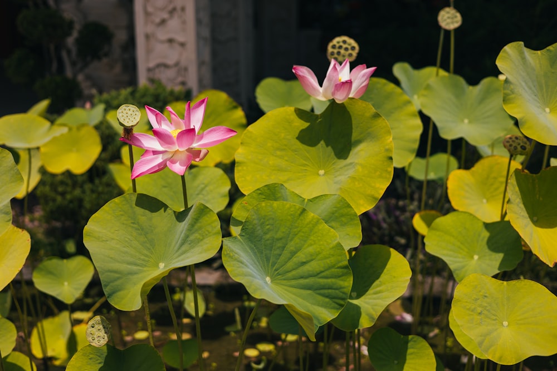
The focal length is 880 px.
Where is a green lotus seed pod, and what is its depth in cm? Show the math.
Position in the image: (342, 49)
Endpoints: (327, 50), (359, 48)
Apparent size = sqrt((359 - 327)^2 + (50 - 48)^2) = 32 px
Actual size: about 8.1 cm
Depth = focal length * actual size / apparent size = 880 * 8.1 / 32 = 222.8 cm
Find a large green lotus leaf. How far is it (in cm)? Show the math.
Position in the image: (319, 153)
Endpoints: (237, 152), (391, 153)
Apparent size = sqrt((391 - 237)^2 + (153 - 152)^2) = 154 px
Actual size: about 35.0 cm
Depth = focal length * actual size / apparent size = 880 * 35.0 / 154 = 200.0 cm
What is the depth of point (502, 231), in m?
2.037
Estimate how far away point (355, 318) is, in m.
1.871
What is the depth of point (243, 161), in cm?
198.6
